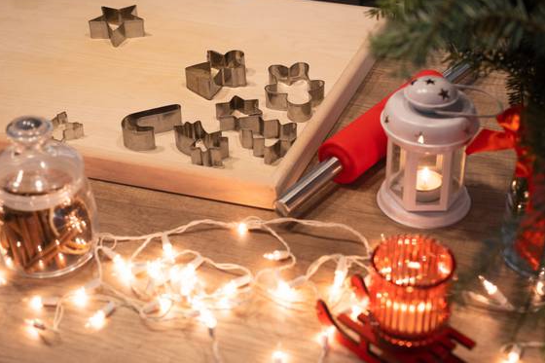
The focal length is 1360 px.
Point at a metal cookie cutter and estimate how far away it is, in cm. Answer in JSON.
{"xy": [223, 74], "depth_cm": 140.1}
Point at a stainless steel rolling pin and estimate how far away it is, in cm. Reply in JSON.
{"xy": [350, 151], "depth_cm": 123.5}
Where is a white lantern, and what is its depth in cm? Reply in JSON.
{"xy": [427, 154], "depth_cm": 114.8}
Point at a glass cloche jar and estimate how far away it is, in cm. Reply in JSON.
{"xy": [39, 201], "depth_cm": 112.5}
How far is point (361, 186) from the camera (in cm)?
125.2
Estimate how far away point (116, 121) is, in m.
1.350
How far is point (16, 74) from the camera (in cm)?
144.7
